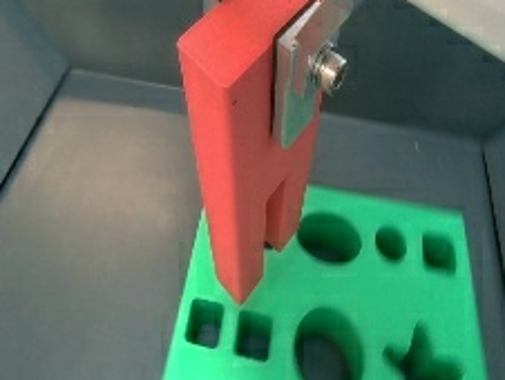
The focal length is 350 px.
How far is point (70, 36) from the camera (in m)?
0.456
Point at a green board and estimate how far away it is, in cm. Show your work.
Position in the image: (363, 336)
Endpoints: (177, 321), (477, 321)
Span in the image = 477 - 177 = 300 px
Real span ≈ 23.1 cm
Depth = focal length * real span / span in the image = 350 * 23.1 / 300 = 27.0 cm
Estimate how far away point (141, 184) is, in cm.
39.2
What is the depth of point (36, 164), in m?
0.409
